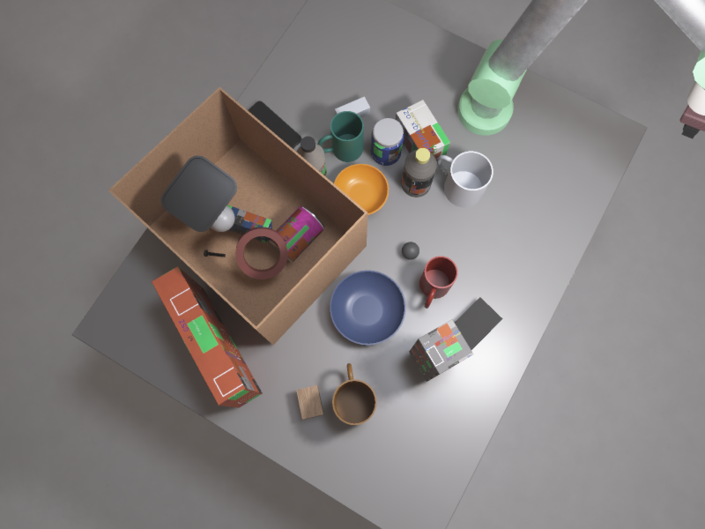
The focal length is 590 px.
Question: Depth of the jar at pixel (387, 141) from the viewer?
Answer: 4.2 feet

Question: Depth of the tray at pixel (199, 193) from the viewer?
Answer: 3.9 feet

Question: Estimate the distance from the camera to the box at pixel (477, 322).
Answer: 4.1 feet

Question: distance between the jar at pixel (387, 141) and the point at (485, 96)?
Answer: 0.7 feet

